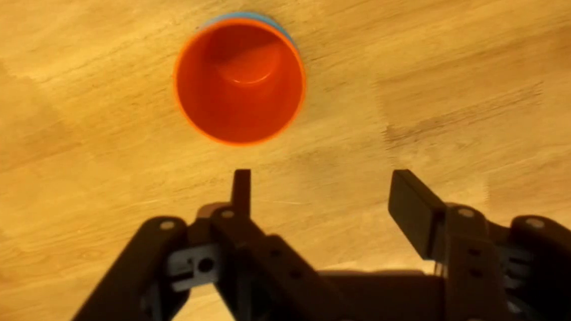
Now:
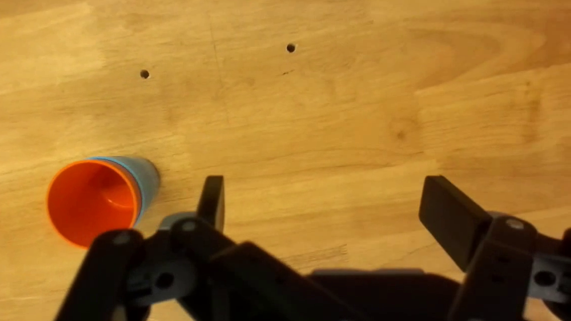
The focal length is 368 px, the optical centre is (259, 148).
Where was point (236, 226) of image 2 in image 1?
[389, 84]
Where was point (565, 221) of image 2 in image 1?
out of view
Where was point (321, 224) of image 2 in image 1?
[510, 61]
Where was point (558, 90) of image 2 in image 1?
out of view
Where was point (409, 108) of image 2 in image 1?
out of view
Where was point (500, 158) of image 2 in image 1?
out of view
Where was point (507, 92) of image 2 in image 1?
out of view
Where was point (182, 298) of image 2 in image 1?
on the gripper
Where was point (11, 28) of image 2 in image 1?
out of view
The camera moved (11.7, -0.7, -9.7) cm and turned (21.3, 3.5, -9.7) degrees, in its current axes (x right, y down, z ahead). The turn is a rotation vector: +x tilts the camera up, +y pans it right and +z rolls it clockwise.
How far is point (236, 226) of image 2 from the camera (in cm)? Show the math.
In image 1: (389, 84)
Lens distortion: small
With the camera's turn undone = (389, 84) rotated by (-21.3, -3.5, 9.7) degrees = (363, 243)
Parallax in x = 363 - 236 = 127 px
Pixels from centre = 363 - 259 = 104 px
Depth = (focal length × move right - pixels from centre × move ahead) / parallax = (368 × 11.7 - 104 × (-9.7)) / 127 = (4305.6 - (-1008.8)) / 127 = 5314.4 / 127 = 41.8 cm
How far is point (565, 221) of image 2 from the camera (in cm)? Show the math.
In image 1: out of view, so can't triangulate
Depth ≈ 39.9 cm
